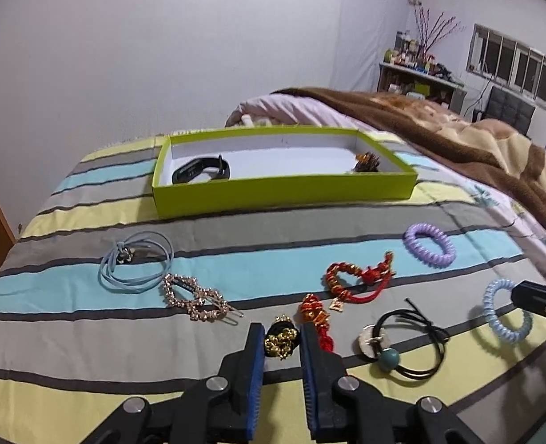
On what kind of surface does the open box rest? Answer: On a striped cloth
Is it the case that the teal bead @ (x=389, y=358) is closer to the camera than the point @ (x=366, y=162)? (yes/no) Answer: Yes.
For this image, determine the depth of the lime green box @ (x=284, y=191). (Unit: inches) Tell me briefly. Answer: Depth: 9.8in.
From this vantage point, how far off is the spot at (x=177, y=282), in inches? Answer in a sentence. Answer: That's 7.0in.
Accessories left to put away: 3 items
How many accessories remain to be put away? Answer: 3 items
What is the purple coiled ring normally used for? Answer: Tying hair
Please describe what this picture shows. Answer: A robotic gripper is positioned over a striped cloth on which several hair ties and beaded accessories lie in front of an open box, with a blanket and a cluttered shelf in the background.
